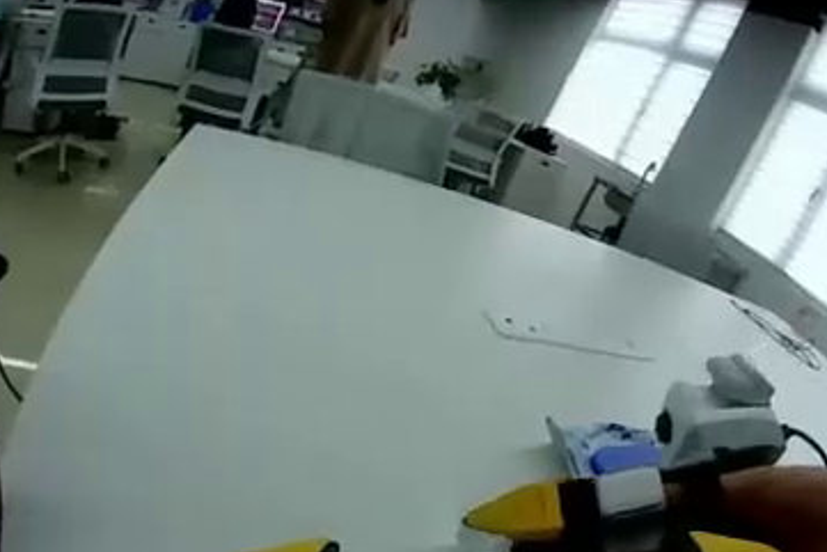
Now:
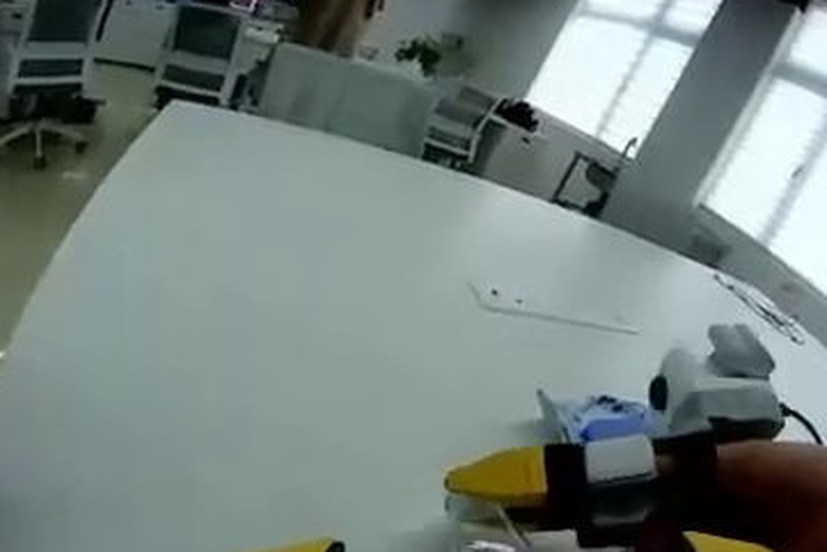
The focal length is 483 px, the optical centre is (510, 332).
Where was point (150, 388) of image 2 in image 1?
[173, 407]
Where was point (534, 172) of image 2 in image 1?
[554, 197]
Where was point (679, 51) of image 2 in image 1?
[697, 74]
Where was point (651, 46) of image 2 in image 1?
[669, 70]
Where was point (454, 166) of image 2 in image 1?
[474, 191]
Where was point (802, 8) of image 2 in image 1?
[818, 28]
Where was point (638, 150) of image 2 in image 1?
[656, 174]
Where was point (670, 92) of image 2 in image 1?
[688, 116]
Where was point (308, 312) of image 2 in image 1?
[326, 338]
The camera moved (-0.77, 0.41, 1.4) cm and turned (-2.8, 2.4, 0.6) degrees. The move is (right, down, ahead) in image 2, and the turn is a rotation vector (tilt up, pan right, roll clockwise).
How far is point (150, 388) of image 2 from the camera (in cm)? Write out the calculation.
Same point in image 1: (173, 407)
Lens distortion: too large to triangulate
Depth ~ 23.4 cm
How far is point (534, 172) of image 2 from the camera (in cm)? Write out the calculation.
Same point in image 1: (554, 197)
Lens distortion: small
With the camera's turn undone = (554, 197) rotated by (2.8, -2.4, -0.6) degrees = (533, 171)
Parallax in x = 533 - 534 = -1 px, too small to triangulate
Depth ~ 360.0 cm
